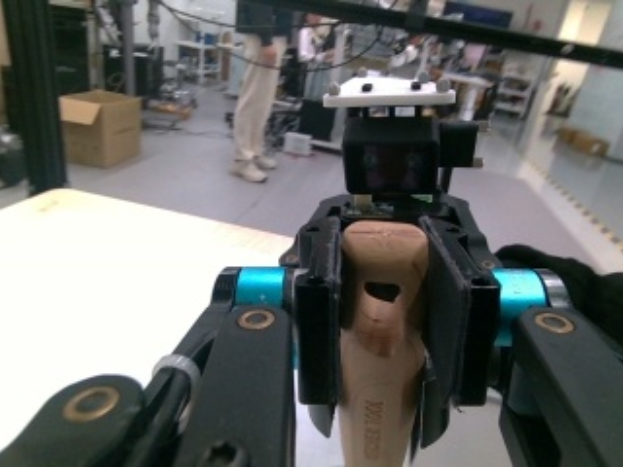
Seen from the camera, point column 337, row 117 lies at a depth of 3.48 metres.
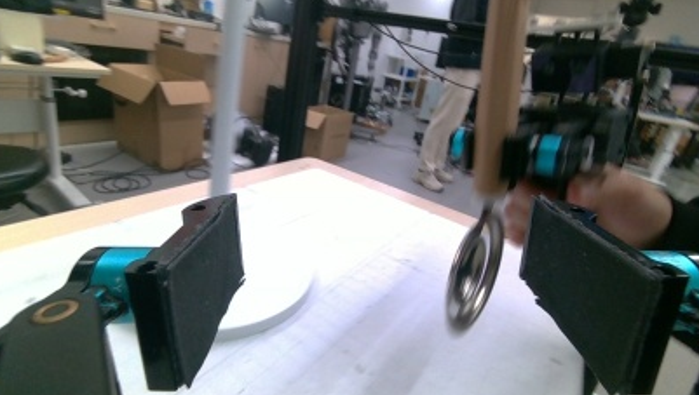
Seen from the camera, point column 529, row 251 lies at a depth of 0.10 metres.
